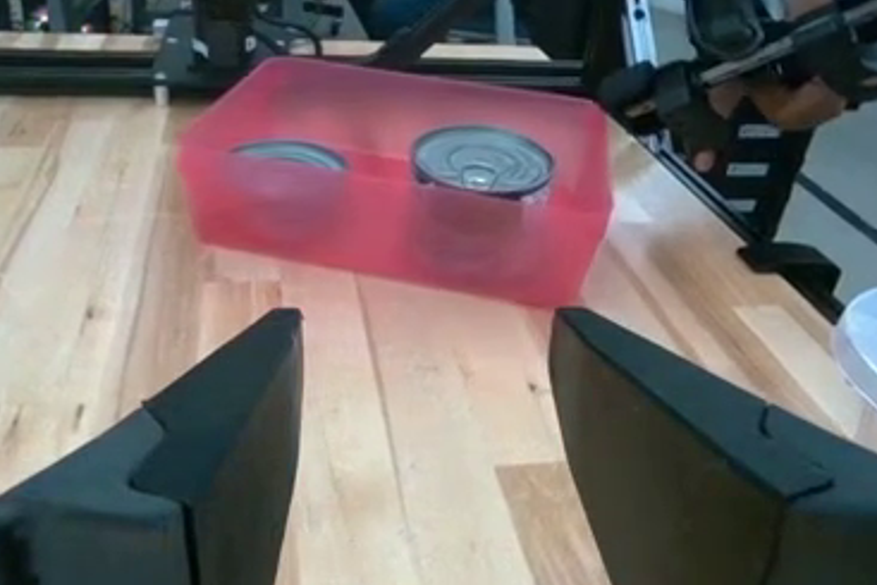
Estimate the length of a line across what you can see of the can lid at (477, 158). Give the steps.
True size ≈ 8.2 cm
Edges: (414, 146), (550, 172)
Size in pixels = √((550 - 414)² + (172 - 146)²) = 138 px
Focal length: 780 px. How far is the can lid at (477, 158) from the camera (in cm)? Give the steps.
Depth = focal length · true size / size in pixels = 780 · 8.2 / 138 = 46.3 cm
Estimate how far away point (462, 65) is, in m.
0.763
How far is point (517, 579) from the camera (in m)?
0.289
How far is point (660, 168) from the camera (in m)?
0.636
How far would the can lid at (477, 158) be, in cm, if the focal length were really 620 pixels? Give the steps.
Depth = focal length · true size / size in pixels = 620 · 8.2 / 138 = 36.8 cm
